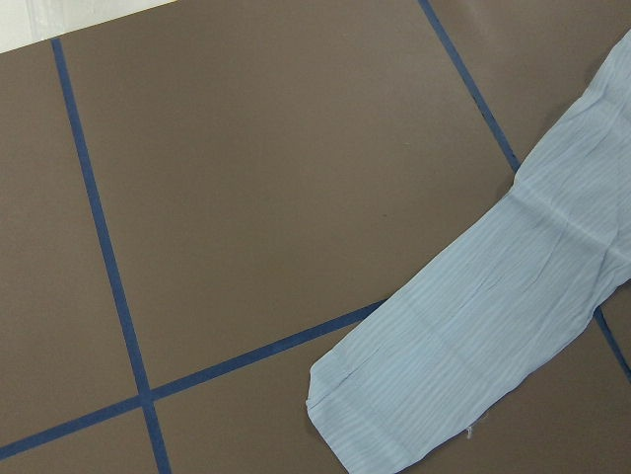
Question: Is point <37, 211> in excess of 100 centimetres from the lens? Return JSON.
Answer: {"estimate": false}

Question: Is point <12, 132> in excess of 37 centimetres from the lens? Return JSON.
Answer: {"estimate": true}

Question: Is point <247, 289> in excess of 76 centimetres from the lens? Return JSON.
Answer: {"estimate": false}

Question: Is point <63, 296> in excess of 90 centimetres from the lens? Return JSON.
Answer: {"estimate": false}

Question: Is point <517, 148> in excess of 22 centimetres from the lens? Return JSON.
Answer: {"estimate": true}

